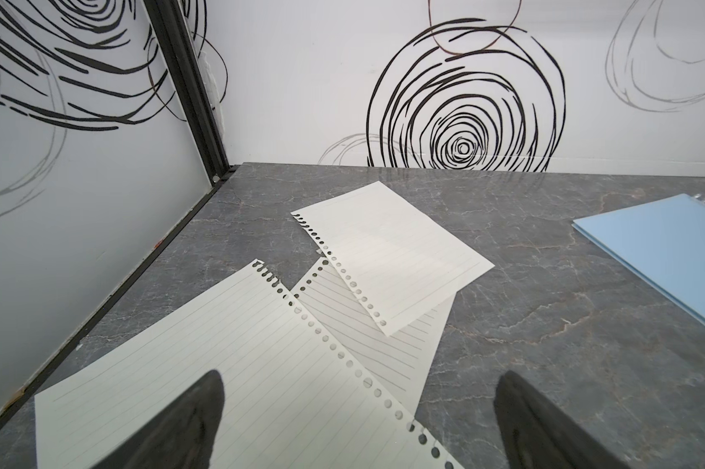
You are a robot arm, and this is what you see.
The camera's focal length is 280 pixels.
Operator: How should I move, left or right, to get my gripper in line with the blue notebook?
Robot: right
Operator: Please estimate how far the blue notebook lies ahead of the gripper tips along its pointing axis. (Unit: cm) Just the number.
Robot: 20.4
